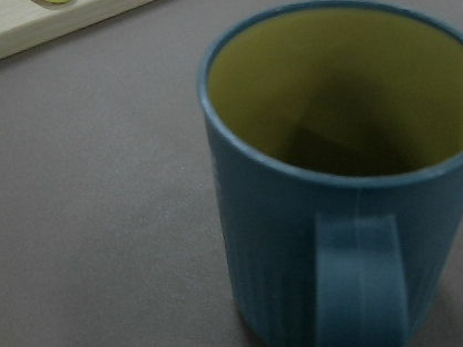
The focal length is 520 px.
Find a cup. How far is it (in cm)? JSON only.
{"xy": [353, 110], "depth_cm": 19.3}
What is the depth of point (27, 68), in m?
0.305
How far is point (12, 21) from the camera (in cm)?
31.3
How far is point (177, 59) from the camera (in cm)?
31.5
